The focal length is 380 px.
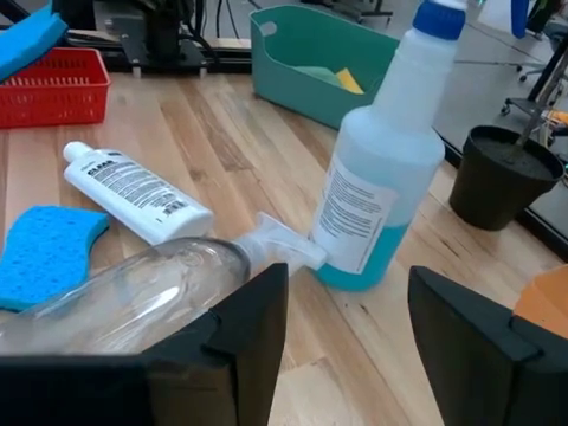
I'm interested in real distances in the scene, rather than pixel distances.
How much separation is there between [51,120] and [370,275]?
42.5 centimetres

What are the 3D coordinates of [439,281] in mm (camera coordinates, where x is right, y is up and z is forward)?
(37, -16, 88)

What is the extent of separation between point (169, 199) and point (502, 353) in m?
0.352

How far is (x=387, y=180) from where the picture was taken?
0.936 feet

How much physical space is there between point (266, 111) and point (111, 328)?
0.451 meters

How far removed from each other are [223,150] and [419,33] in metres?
0.325

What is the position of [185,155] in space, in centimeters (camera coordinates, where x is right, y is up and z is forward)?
(-12.4, 7.3, 49.8)

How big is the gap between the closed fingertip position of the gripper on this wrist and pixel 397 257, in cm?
33.4

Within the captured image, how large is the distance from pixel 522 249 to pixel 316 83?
0.368m

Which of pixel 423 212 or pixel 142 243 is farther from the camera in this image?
pixel 423 212

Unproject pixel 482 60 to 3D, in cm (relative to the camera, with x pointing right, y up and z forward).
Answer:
(233.2, 179.0, 434.7)

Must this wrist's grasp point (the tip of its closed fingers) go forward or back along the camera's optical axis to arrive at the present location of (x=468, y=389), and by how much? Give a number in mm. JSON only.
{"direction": "back", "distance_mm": 38}

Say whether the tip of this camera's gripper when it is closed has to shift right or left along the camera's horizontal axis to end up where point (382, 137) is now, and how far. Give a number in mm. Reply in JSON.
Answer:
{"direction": "right", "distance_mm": 54}

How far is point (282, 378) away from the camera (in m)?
0.298

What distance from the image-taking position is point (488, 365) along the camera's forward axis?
0.206ft

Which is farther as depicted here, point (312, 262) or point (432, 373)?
point (312, 262)

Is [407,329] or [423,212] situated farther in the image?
[423,212]

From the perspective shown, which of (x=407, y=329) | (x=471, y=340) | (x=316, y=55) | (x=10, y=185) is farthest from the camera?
(x=316, y=55)

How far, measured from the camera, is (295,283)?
371 millimetres

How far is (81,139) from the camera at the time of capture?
1.602 feet

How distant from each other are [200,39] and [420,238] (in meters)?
0.542

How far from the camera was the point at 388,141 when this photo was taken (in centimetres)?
27.8

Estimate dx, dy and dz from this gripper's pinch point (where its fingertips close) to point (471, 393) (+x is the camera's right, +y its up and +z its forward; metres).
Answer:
(0.016, -0.014, -0.039)

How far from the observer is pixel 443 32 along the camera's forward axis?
0.785ft

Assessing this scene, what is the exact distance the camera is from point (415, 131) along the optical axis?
0.911 feet

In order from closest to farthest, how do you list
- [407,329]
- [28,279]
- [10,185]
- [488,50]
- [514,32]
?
[514,32] < [28,279] < [407,329] < [10,185] < [488,50]

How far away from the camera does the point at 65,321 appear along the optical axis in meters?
0.251
